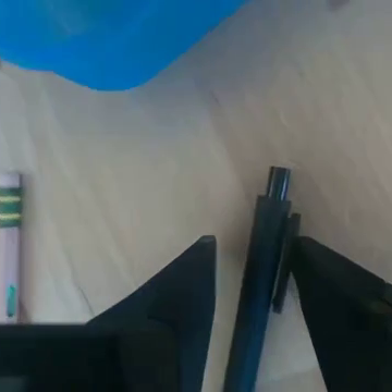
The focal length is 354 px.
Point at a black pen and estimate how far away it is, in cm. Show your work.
Pixel: (260, 261)
Opposite edges: (243, 277), (285, 285)
Size in pixels = sqrt((285 - 243)^2 + (285 - 277)^2) = 43 px
Actual size: about 1.2 cm
Depth = focal length * actual size / size in pixels = 354 * 1.2 / 43 = 9.9 cm
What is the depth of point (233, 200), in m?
0.10
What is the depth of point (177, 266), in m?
0.08
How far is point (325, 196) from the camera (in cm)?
9.4
